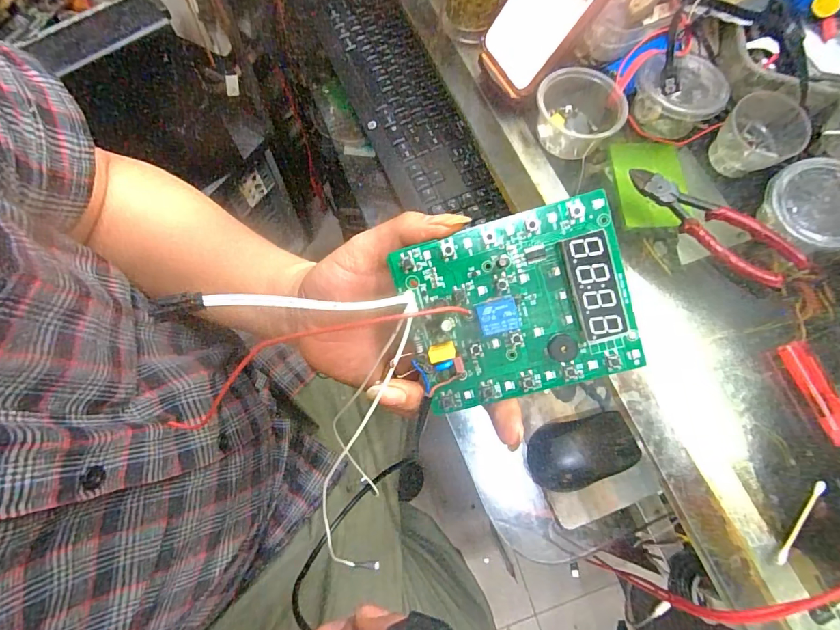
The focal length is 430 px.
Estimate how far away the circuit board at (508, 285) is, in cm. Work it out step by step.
Opposite edges: (413, 335), (627, 281)
Actual size parallel to the image plane ≈ 11.1 cm
Size in pixels = √((627 − 413)² + (335 − 281)²) = 221 px
Depth = focal length × actual size ÷ size in pixels = 430 × 11.1 ÷ 221 = 21.6 cm
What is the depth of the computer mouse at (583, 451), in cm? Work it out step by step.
Opposite edges: (528, 471), (630, 430)
Actual size parallel to the image plane ≈ 10.6 cm
Size in pixels = √((630 − 528)² + (471 − 430)²) = 110 px
Depth = focal length × actual size ÷ size in pixels = 430 × 10.6 ÷ 110 = 41.4 cm
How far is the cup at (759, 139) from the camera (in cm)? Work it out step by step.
Opposite edges: (711, 142), (809, 142)
Actual size parallel to the image plane ≈ 8.9 cm
Size in pixels = 809 − 711 = 98 px
Depth = focal length × actual size ÷ size in pixels = 430 × 8.9 ÷ 98 = 39.1 cm
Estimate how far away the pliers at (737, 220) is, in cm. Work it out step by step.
Opposite edges: (629, 172), (784, 276)
Actual size parallel to the image plane ≈ 16.3 cm
Size in pixels = √((784 − 629)² + (276 − 172)²) = 187 px
Depth = focal length × actual size ÷ size in pixels = 430 × 16.3 ÷ 187 = 37.5 cm
